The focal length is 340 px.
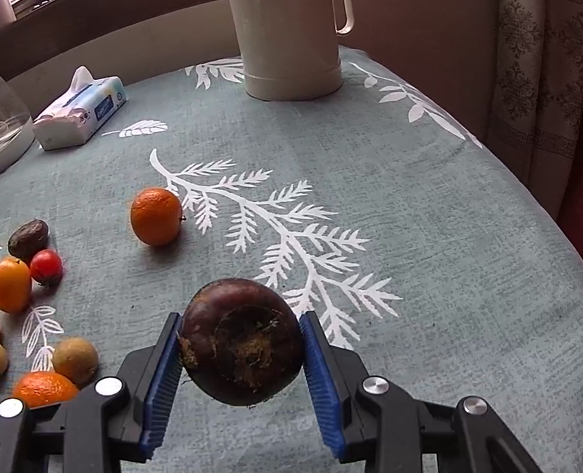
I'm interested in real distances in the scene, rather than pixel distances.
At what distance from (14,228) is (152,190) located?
19.4 centimetres

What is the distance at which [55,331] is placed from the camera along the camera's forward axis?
0.595 ft

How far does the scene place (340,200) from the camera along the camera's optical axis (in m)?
0.243

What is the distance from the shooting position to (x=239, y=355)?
0.323 ft

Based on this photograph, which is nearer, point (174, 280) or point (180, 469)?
point (180, 469)

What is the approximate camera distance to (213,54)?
0.577 meters

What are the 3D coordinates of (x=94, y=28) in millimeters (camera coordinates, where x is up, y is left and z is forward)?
(400, 357, 476)

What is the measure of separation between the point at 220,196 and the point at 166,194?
49 millimetres

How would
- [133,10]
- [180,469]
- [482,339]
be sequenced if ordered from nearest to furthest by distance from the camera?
[180,469], [482,339], [133,10]

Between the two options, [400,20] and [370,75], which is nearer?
[370,75]

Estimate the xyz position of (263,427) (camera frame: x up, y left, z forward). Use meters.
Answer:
(-0.088, 0.010, 0.140)

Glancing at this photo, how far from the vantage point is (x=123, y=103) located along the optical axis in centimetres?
45.0

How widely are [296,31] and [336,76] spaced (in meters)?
0.079

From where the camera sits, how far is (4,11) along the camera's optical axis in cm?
38.6

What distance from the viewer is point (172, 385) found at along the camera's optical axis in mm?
89

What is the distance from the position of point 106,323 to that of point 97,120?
332 millimetres

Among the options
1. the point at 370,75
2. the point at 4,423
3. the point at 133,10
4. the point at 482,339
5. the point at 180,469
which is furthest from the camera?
the point at 133,10

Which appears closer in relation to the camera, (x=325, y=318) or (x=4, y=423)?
(x=4, y=423)

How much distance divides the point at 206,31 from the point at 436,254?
579mm

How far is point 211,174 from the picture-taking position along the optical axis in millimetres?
279

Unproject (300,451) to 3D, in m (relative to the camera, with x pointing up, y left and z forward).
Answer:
(-0.095, -0.007, 0.130)

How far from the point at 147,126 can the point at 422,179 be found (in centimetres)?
31.0

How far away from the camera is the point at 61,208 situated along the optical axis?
0.901 feet
